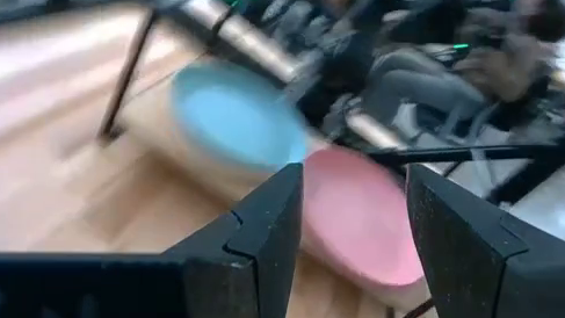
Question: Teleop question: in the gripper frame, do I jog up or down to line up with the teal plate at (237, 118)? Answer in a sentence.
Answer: For pointing at the teal plate at (237, 118), the required vertical shift in the gripper's frame is down.

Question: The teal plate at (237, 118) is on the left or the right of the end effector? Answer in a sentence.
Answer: With respect to the fingers, the teal plate at (237, 118) is located on the left.

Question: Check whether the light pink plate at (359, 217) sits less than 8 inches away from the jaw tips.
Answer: no

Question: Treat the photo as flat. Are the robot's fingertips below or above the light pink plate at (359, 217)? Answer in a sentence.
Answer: In the photo, the robot's fingertips are above the light pink plate at (359, 217).

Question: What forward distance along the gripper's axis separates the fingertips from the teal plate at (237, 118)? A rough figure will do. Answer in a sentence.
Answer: For the fingertips to be even with the teal plate at (237, 118), the arm must advance 14 inches.

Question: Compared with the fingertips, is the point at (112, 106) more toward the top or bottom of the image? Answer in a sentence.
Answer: The point at (112, 106) is nearer the top of the image than the fingertips.

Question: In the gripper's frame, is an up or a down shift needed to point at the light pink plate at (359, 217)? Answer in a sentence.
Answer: In the gripper's frame, pointing straight at the light pink plate at (359, 217) requires the gripper to move down.

